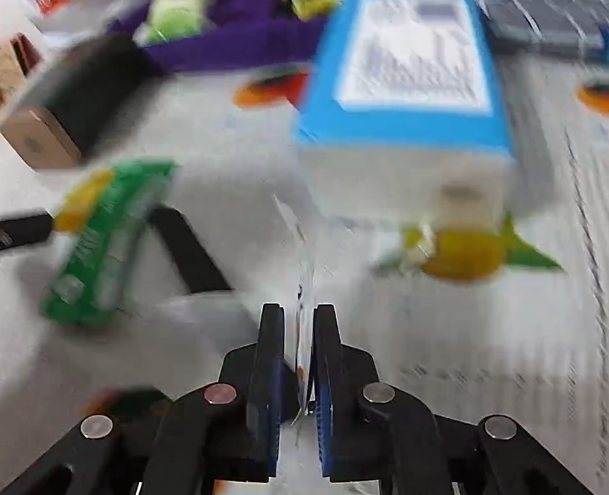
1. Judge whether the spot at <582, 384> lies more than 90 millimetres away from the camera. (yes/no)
yes
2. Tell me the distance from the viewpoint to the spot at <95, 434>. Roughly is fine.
about 6 centimetres
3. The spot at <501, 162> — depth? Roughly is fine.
about 13 centimetres
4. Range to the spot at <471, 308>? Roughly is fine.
about 15 centimetres
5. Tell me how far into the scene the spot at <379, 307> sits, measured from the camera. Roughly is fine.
about 16 centimetres
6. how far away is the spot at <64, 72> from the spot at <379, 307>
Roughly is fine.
about 30 centimetres
